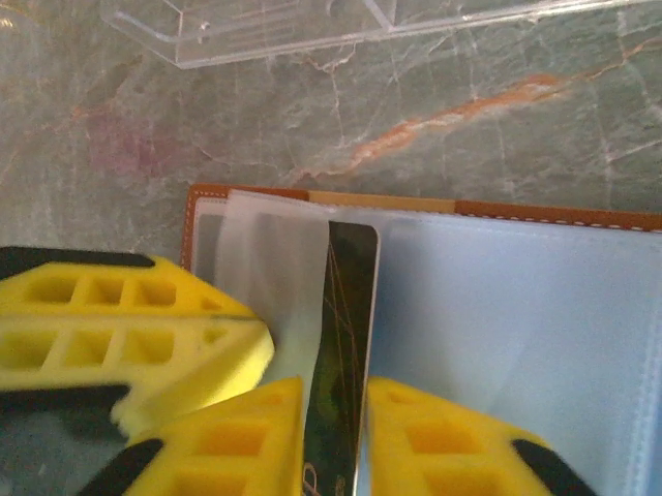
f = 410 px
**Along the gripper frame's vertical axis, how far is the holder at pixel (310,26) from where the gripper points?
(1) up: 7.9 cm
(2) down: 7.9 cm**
(1)

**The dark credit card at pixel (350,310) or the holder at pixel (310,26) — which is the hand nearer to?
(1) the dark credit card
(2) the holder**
(1)

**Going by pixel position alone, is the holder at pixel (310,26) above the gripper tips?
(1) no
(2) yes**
(2)

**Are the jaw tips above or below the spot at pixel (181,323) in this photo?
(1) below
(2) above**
(1)

